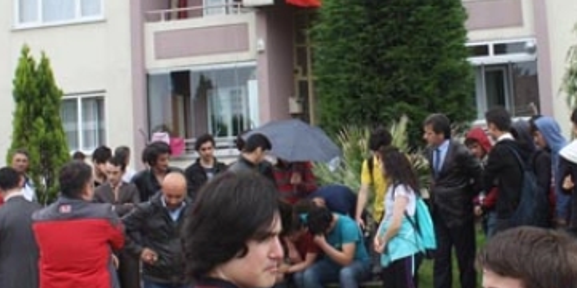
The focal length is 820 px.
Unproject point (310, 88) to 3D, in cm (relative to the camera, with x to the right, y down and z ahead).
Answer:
(56, -137, 2036)

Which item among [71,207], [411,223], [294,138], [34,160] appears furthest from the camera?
[34,160]

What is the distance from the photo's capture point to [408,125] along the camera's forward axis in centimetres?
1380

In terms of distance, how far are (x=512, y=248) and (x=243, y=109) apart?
17773mm

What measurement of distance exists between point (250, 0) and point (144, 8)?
10.1 feet

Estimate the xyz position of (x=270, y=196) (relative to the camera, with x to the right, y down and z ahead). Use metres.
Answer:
(-0.05, 0.16, 2.59)

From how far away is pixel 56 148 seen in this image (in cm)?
1837

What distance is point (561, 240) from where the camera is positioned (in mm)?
2673

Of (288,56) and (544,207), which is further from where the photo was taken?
(288,56)

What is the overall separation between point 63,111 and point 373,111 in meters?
9.88

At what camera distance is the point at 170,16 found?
2099 cm

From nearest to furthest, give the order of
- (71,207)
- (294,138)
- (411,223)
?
(71,207)
(411,223)
(294,138)

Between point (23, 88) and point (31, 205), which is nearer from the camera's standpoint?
point (31, 205)

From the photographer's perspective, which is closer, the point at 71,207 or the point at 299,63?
the point at 71,207

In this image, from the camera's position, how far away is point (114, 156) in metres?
9.92

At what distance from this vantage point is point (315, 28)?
50.0 ft

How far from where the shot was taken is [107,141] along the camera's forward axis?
66.9 ft

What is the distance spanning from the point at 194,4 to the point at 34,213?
50.0ft

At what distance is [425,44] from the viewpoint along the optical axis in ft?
46.5

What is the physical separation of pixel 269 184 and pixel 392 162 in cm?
508

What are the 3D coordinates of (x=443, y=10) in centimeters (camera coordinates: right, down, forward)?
(277, -238, 1450)

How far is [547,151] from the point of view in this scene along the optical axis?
7930 mm

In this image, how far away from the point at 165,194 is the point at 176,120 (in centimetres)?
1384
